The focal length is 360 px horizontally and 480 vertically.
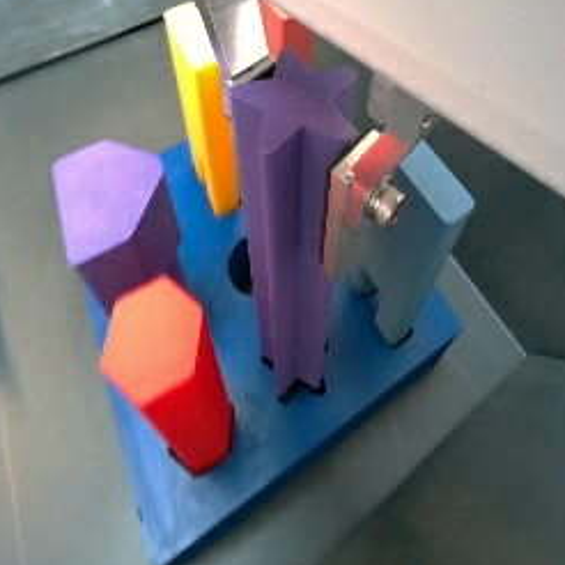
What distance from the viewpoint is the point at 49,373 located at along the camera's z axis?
0.952 feet

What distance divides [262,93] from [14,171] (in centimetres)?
38.1

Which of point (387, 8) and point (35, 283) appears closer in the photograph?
point (387, 8)

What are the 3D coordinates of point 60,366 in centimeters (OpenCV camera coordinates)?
(-18.3, 5.2, 29.3)

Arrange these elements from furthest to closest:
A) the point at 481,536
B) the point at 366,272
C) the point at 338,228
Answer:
the point at 366,272 → the point at 481,536 → the point at 338,228

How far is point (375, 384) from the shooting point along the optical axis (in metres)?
0.23

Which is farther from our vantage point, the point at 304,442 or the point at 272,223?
the point at 304,442

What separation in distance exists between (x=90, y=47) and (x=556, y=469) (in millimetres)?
576

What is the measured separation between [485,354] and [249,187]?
250mm

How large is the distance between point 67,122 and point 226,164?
0.26 metres

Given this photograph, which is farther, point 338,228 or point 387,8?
point 338,228

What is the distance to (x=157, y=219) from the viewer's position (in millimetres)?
175

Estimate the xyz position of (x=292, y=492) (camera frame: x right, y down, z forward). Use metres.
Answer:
(0.007, 0.113, 0.255)

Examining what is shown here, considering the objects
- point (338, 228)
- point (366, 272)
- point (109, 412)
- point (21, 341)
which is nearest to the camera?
point (338, 228)

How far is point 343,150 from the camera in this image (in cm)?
11.2

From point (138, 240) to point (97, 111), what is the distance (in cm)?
32.3

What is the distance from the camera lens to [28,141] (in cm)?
39.7

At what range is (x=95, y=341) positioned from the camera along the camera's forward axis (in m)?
0.30

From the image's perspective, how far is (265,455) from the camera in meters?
0.22

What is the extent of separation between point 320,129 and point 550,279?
0.24m

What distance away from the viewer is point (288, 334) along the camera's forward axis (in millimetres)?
188

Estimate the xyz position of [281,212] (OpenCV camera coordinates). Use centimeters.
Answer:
(0.0, -1.9, 12.8)

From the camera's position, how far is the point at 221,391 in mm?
182
